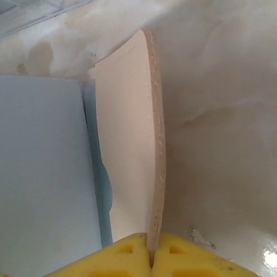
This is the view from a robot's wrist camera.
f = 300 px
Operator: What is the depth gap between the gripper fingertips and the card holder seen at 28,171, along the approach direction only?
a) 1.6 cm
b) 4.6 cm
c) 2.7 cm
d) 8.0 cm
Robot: c
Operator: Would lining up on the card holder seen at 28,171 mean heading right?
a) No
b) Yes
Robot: a
